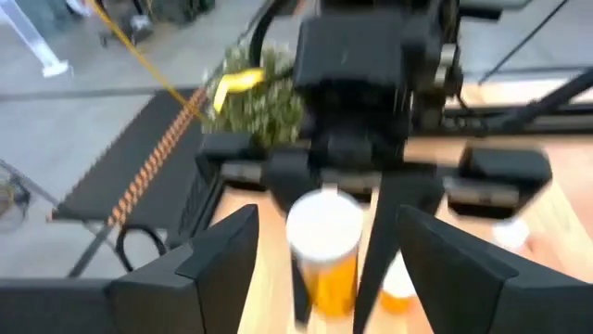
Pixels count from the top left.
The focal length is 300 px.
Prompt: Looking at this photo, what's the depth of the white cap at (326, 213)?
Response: Around 10.3 cm.

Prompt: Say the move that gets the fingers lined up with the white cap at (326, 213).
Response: Left 0.1 cm; up 0.6 cm.

